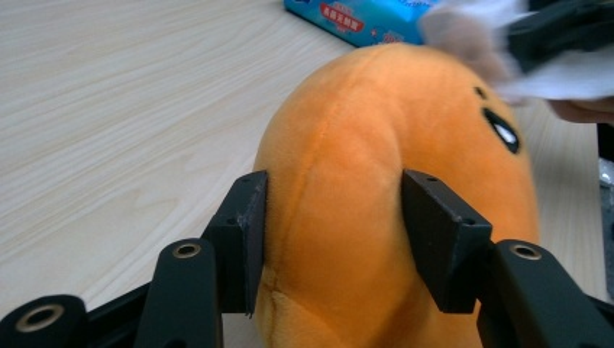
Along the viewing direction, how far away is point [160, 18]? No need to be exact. 33cm
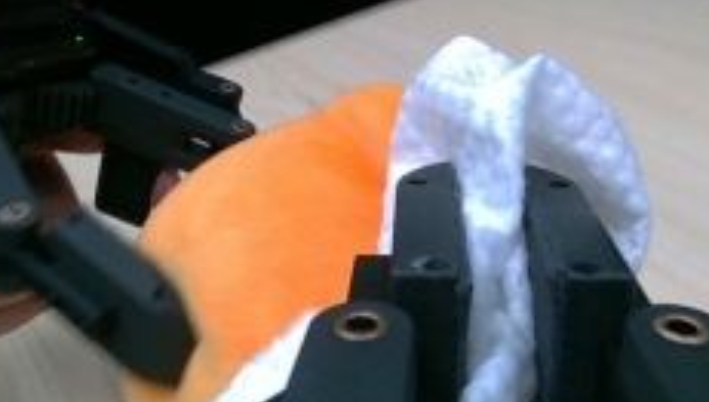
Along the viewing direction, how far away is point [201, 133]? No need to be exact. 20cm
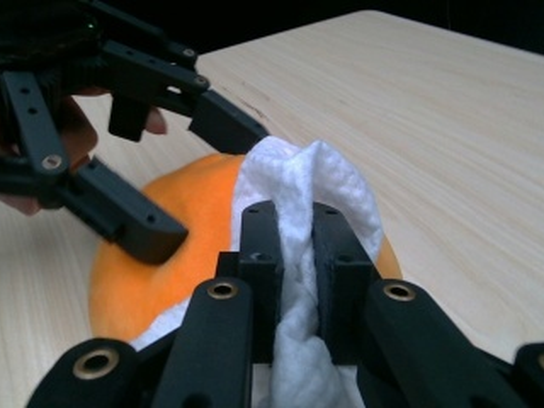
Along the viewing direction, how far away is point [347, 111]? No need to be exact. 37cm
